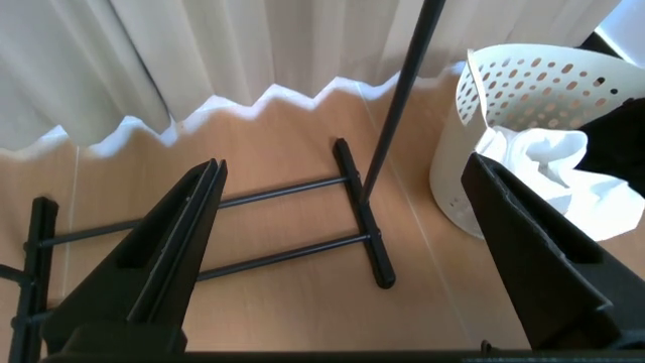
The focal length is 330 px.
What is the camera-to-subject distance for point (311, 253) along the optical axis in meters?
0.784

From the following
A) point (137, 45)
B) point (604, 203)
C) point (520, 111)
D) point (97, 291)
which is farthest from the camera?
point (520, 111)

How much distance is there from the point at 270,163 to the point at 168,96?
305 mm

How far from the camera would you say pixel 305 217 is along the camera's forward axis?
2.738 feet

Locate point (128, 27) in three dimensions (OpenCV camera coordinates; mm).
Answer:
(-378, -297, 658)

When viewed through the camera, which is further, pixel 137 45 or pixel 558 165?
pixel 137 45

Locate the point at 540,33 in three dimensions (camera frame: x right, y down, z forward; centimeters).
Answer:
(71.6, -46.7, 107.9)

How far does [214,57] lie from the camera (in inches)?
32.62

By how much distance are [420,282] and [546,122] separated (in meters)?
0.520

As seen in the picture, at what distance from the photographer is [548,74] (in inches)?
30.07

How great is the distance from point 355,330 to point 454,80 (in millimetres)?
857

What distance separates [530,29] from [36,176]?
1491 mm

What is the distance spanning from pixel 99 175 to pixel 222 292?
0.465 m

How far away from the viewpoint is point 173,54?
77.2 cm

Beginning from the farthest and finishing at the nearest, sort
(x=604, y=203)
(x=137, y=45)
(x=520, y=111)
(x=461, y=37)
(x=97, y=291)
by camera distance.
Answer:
(x=461, y=37) → (x=520, y=111) → (x=137, y=45) → (x=604, y=203) → (x=97, y=291)

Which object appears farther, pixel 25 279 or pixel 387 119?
pixel 25 279

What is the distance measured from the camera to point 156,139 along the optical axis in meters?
0.934

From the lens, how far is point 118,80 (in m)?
0.773

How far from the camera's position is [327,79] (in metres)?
1.013

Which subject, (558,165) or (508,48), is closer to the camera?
(558,165)

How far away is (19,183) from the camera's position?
85.0 centimetres

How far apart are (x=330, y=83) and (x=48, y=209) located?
826 mm

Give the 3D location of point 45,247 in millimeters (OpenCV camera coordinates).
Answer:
(-625, 160, 754)
